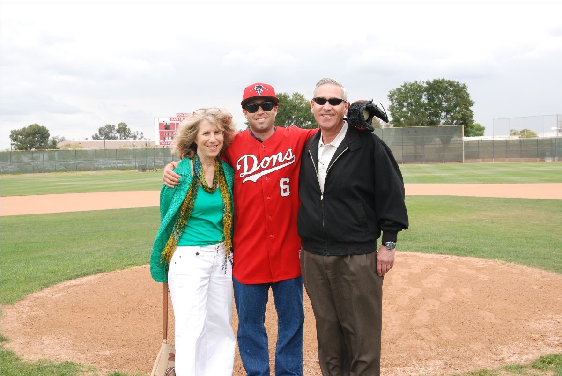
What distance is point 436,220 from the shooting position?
11289 mm

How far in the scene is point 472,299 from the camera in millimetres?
5297

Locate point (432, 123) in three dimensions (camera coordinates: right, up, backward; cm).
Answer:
(2020, 855, -6256)

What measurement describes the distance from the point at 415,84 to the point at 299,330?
63751 millimetres

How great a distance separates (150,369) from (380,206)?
2506 millimetres

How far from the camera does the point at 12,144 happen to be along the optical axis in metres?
79.1

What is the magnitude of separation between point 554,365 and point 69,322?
4797 mm

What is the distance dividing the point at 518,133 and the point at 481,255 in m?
53.5

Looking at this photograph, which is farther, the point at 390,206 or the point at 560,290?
the point at 560,290

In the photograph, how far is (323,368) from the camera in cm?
329

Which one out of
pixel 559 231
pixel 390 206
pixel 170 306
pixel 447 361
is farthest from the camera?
pixel 559 231

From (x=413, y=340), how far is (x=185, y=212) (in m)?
2.57

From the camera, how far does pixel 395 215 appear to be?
304 centimetres

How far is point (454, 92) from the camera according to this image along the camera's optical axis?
60.9 m

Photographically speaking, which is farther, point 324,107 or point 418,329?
point 418,329

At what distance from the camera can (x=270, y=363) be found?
4.28 meters

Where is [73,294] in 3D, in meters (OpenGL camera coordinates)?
(-2.72, -1.40, -6.16)

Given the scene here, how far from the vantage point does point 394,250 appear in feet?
10.1

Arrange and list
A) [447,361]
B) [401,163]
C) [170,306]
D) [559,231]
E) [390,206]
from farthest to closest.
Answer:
[401,163], [559,231], [170,306], [447,361], [390,206]

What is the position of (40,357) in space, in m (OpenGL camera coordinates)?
(-2.23, -1.58, -4.36)

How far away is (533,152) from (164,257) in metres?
48.3

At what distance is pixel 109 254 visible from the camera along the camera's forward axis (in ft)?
27.5

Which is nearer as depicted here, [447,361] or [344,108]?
[344,108]
